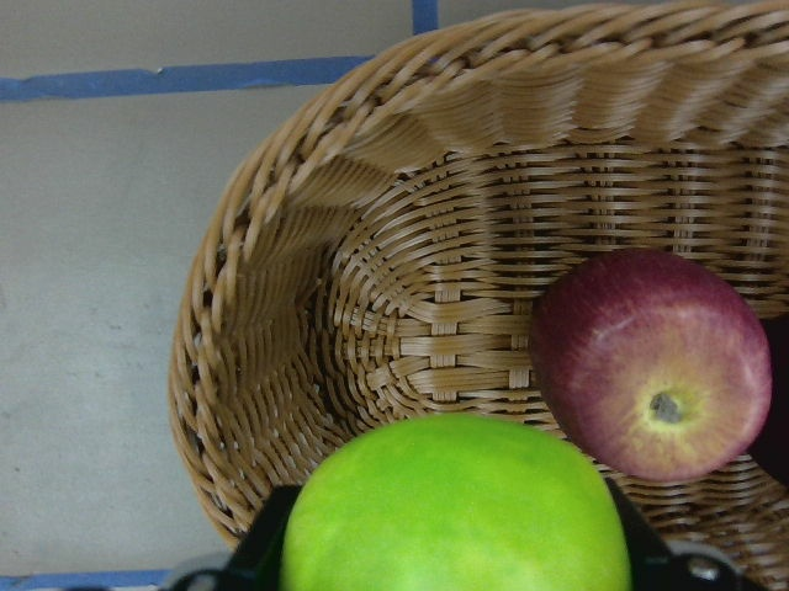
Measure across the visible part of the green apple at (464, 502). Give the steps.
True span ≈ 6.8 cm
Edge pixels: (296, 502), (613, 502)
Span in pixels = 613 − 296 = 317 px
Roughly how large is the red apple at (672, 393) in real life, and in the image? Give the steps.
True span ≈ 8.0 cm
Edge pixels: (587, 261), (719, 466)
Span in pixels = √((719 − 587)² + (466 − 261)²) = 244 px
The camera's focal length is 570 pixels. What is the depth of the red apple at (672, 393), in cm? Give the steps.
Depth = focal length × true span ÷ span in pixels = 570 × 8.0 ÷ 244 = 18.7 cm
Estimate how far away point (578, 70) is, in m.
0.169
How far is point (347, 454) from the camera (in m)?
0.134
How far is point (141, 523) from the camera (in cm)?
28.3
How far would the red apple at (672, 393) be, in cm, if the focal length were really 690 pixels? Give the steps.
Depth = focal length × true span ÷ span in pixels = 690 × 8.0 ÷ 244 = 22.6 cm
